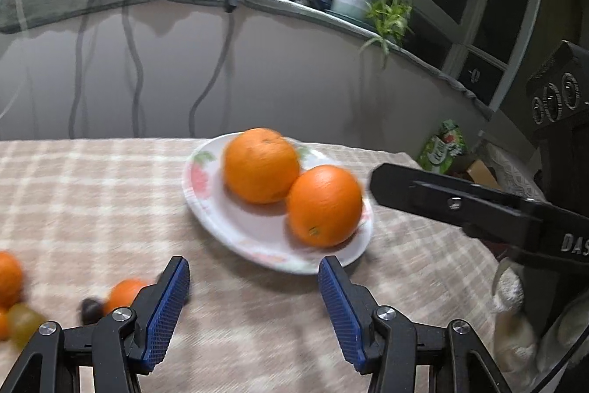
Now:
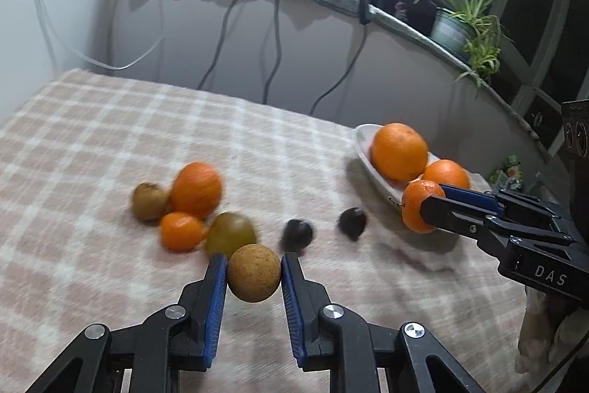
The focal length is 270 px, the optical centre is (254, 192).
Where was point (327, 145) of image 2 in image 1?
[173, 174]
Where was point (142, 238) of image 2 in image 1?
out of view
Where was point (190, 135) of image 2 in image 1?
[18, 204]
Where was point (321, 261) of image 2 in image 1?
hidden
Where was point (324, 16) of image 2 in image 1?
[186, 14]
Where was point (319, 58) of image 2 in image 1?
[189, 61]
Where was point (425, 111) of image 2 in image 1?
[330, 93]
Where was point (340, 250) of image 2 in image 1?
hidden
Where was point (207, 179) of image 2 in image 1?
out of view
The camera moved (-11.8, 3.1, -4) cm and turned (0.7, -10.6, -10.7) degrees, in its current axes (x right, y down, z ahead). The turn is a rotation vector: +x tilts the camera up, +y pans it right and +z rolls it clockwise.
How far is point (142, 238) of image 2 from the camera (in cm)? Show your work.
Match in image 1: out of view, so can't triangulate
Depth ~ 16.1 cm
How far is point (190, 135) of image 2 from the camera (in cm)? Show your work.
Match in image 1: (18, 204)
Lens distortion: too large to triangulate
Depth ~ 25.4 cm
